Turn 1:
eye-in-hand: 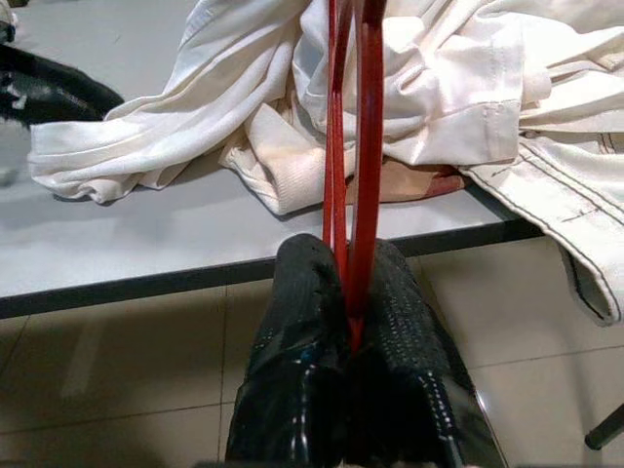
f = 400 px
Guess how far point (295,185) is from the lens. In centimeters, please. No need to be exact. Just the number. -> 19
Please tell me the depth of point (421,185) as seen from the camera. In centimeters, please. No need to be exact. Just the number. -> 20
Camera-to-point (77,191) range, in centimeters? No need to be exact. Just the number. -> 23
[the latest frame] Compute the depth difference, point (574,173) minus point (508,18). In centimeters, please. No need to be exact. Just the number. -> -7
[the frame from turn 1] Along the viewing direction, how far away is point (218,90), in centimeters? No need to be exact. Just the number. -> 22
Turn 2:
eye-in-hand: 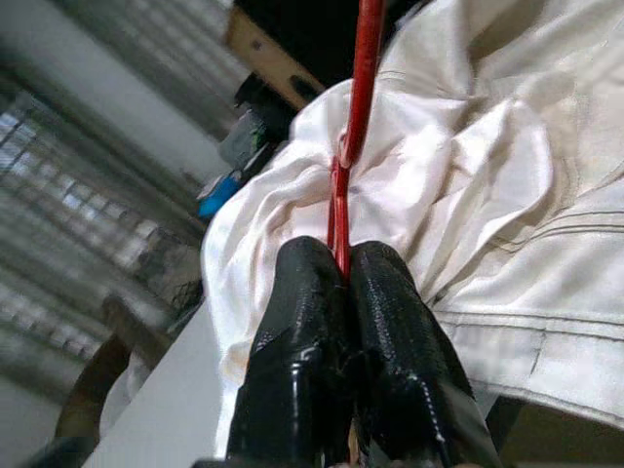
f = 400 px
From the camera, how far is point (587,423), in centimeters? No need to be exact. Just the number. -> 11
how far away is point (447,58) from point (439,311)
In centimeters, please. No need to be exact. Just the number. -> 21
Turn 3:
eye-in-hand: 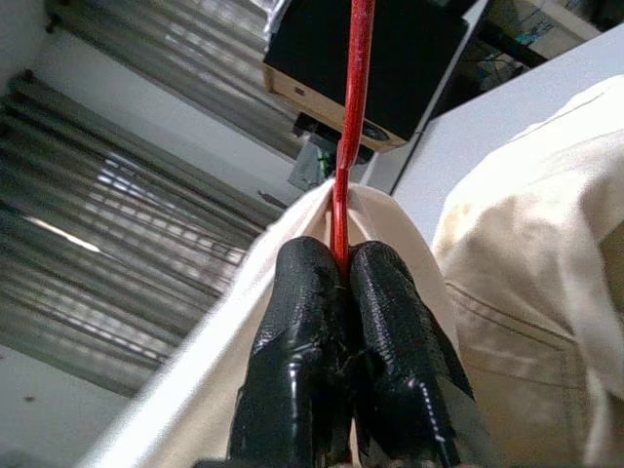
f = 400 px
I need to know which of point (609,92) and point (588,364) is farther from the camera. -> point (609,92)
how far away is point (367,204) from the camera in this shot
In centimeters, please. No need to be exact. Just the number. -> 12
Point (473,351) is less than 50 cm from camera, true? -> Yep
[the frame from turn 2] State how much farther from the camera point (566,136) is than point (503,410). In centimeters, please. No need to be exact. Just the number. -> 7
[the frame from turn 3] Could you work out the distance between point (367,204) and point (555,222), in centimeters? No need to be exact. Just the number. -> 8
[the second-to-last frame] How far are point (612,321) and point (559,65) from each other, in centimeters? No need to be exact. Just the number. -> 21
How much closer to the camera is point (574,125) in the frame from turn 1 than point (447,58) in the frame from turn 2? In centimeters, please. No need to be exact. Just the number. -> 10
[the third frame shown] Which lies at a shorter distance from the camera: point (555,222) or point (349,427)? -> point (349,427)
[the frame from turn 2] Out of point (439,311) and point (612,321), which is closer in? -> point (612,321)
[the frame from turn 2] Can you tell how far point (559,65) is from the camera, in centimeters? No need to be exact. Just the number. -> 26
